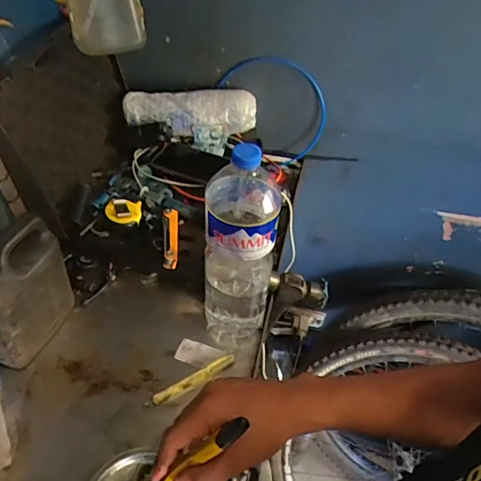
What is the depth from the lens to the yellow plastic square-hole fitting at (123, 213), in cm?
72.2
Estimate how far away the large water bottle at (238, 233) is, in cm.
57.5
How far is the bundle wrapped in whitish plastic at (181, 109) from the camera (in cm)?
85.1
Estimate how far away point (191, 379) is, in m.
0.604
